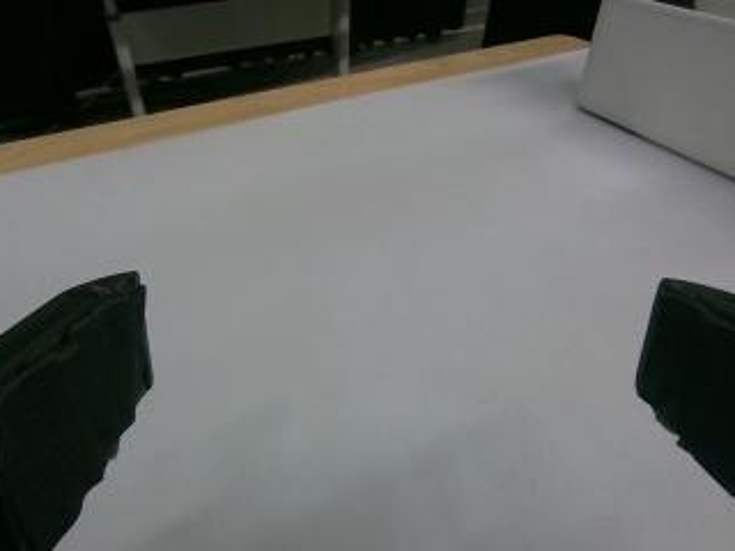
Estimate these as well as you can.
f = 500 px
The distance between the camera and the spot at (637, 272) comes out to 29cm.
Out of the spot at (423, 33) and the spot at (113, 506), closest to the camera is the spot at (113, 506).
The camera is separated from the spot at (554, 382) by 23cm.
Of the pair the spot at (685, 37) and the spot at (527, 65), the one farther out is the spot at (527, 65).
The spot at (630, 47) is at a depth of 39cm.
The distance of the spot at (637, 272) from the spot at (685, 37) is about 19cm.
distance from the spot at (527, 65) to the spot at (423, 33) is roughly 224cm
